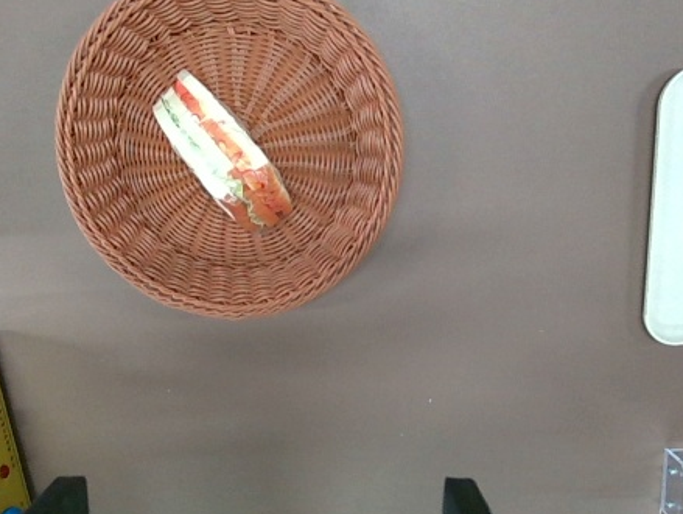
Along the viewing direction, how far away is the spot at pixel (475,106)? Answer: ~561 millimetres
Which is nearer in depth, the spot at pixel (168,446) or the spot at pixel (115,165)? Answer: the spot at pixel (115,165)
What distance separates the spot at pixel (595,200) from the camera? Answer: ~585 millimetres
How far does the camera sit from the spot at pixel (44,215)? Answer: ~574 millimetres
